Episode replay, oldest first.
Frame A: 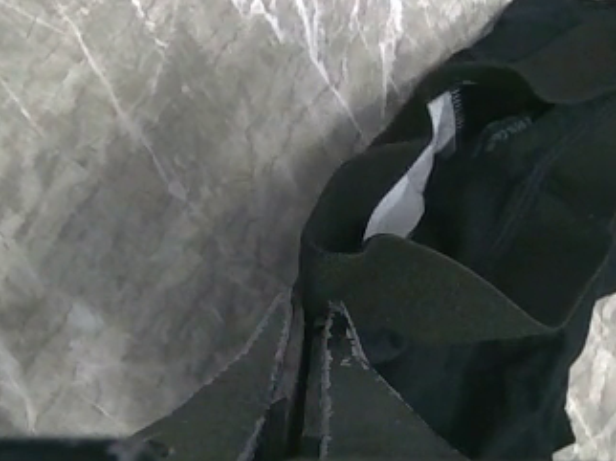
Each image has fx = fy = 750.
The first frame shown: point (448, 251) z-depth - 28.4 centimetres.
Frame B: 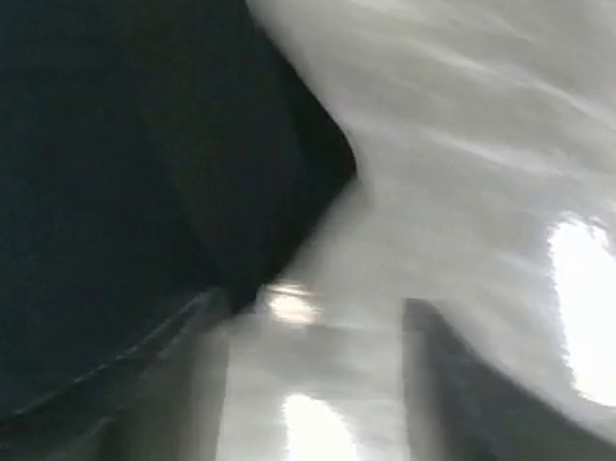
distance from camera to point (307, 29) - 26.8 centimetres.
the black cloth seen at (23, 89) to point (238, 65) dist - 7.9 centimetres.
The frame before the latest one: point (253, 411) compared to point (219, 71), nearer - Point (253, 411).
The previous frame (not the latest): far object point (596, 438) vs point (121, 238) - Point (596, 438).
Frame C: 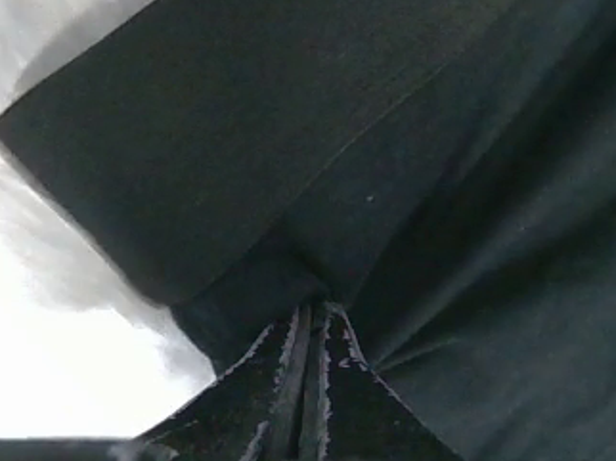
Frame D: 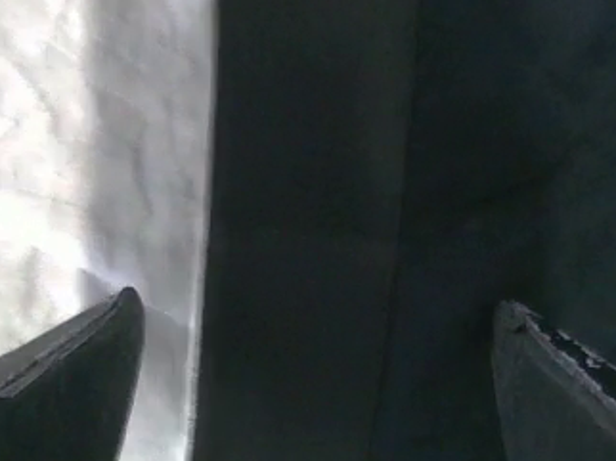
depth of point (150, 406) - 16.0 centimetres.
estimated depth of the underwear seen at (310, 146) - 14.5 centimetres.
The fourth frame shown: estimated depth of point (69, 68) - 14.6 centimetres.
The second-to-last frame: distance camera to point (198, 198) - 13.4 centimetres.
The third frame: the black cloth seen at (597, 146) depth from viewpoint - 14.6 centimetres.
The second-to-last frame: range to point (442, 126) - 14.0 centimetres.
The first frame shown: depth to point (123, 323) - 25.5 centimetres.
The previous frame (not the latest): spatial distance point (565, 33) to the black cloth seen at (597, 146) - 2.4 centimetres.
